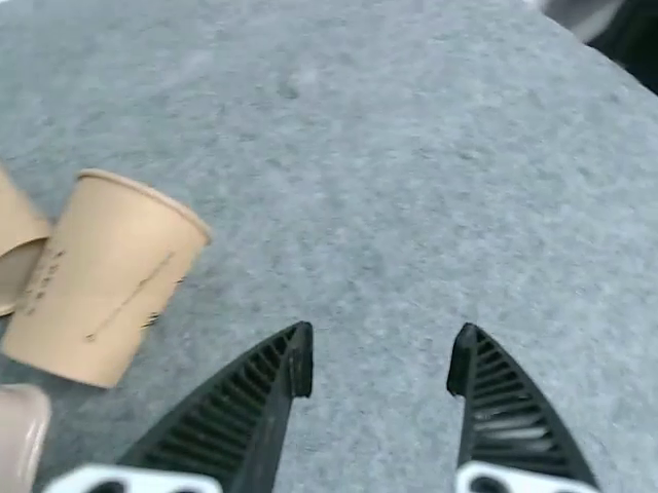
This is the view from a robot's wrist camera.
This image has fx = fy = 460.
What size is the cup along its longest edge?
The maximum extent of the cup is roughly 87 mm.
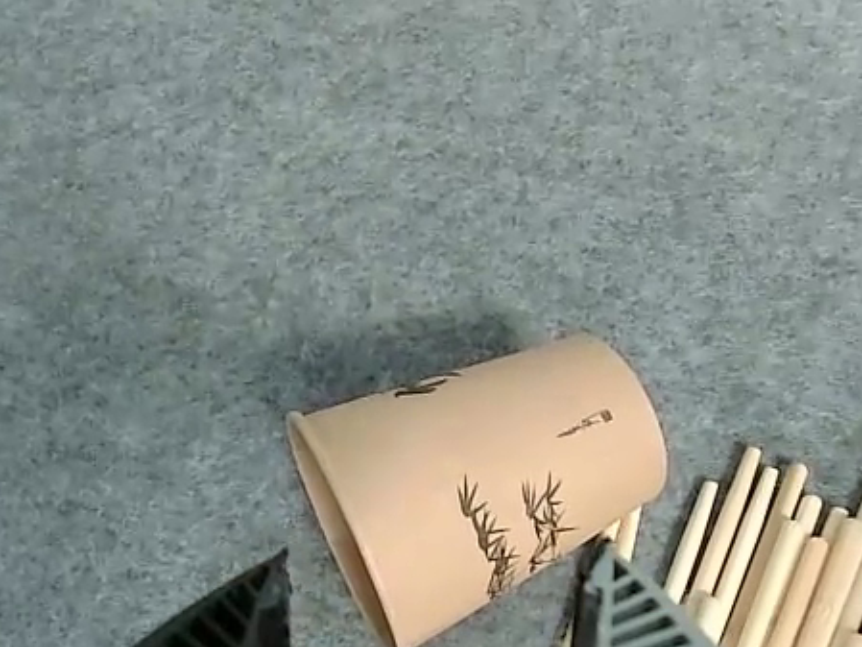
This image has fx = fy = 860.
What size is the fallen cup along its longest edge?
The maximum extent of the fallen cup is roughly 105 mm.
